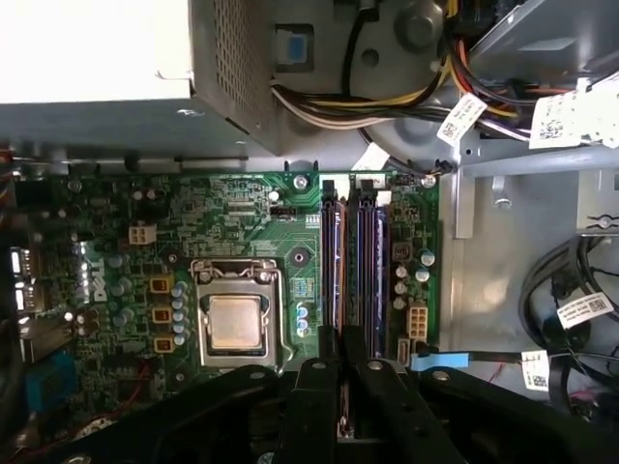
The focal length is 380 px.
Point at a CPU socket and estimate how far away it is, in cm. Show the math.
Pixel: (242, 329)
Edges: (198, 317), (281, 308)
Span in pixels = sqrt((281 - 198)^2 + (317 - 308)^2) = 83 px
True span: about 4.9 cm
Distance from the camera = focal length * true span / span in pixels = 380 * 4.9 / 83 = 22.4 cm
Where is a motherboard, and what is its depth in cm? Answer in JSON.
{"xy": [162, 282], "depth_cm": 22.1}
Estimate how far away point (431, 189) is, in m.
0.217
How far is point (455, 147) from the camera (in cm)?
21.8
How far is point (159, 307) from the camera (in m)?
0.222
